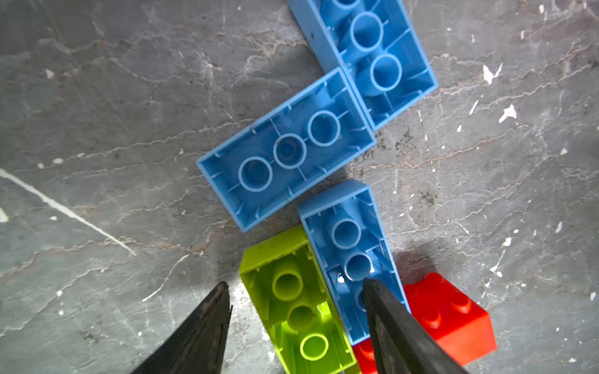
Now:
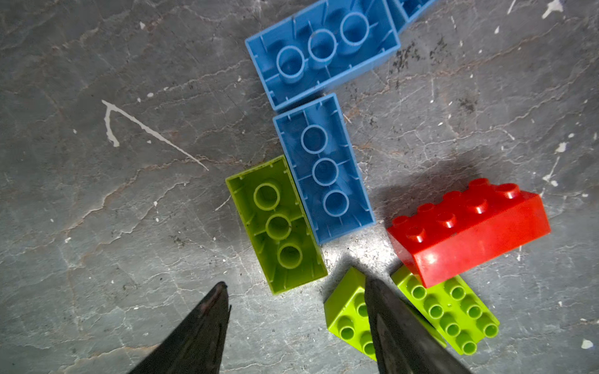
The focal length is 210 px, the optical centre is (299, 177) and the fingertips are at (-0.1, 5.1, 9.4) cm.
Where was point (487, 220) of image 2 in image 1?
[441, 339]
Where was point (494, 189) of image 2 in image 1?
[449, 300]
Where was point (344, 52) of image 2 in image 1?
[313, 152]
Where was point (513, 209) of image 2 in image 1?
[465, 328]
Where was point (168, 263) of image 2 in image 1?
[74, 364]
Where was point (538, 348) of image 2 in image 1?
out of view
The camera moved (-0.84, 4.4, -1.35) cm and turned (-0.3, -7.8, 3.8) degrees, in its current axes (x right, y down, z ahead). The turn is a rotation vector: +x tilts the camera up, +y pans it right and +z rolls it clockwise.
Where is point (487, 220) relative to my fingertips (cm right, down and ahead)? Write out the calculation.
In image 1: (441, 339)
Lens distortion: small
Corrected for the turn = (441, 339) rotated by (0.3, 7.8, -3.8) degrees = (499, 344)
Shift in y = 344 - 220 = 124 px
Pixels from centre = 344 - 177 = 167 px
Depth = (focal length * move down - pixels from centre * move ahead) / shift = (210 * 4.4 - 167 * (-1.35)) / 124 = (924 - (-225.45)) / 124 = 1149.45 / 124 = 9.3 cm
Right of the camera = (x - centre x) * depth / focal length = (487 - 299) * 9.3 / 210 = 8.3 cm
Down from the camera = (y - centre y) * depth / focal length = (220 - 177) * 9.3 / 210 = 1.9 cm
From the fingertips = (right, down, depth) - fingertips = (8.3, 1.9, 9.3) - (-0.1, 5.1, 9.4) = (8.4, -3.2, -0.1) cm
Between the fingers? no
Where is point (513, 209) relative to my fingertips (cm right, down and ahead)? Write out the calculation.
In image 1: (465, 328)
Lens distortion: small
Corrected for the turn = (465, 328) rotated by (0.3, 7.8, -3.8) degrees = (528, 333)
Shift in y = 333 - 209 = 124 px
Pixels from centre = 333 - 177 = 156 px
Depth = (focal length * move down - pixels from centre * move ahead) / shift = (210 * 4.4 - 156 * (-1.35)) / 124 = (924 - (-210.6)) / 124 = 1134.6 / 124 = 9.1 cm
Right of the camera = (x - centre x) * depth / focal length = (513 - 299) * 9.1 / 210 = 9.3 cm
Down from the camera = (y - centre y) * depth / focal length = (209 - 177) * 9.1 / 210 = 1.4 cm
From the fingertips = (right, down, depth) - fingertips = (9.3, 1.4, 9.1) - (-0.1, 5.1, 9.4) = (9.4, -3.7, -0.3) cm
Between the fingers? no
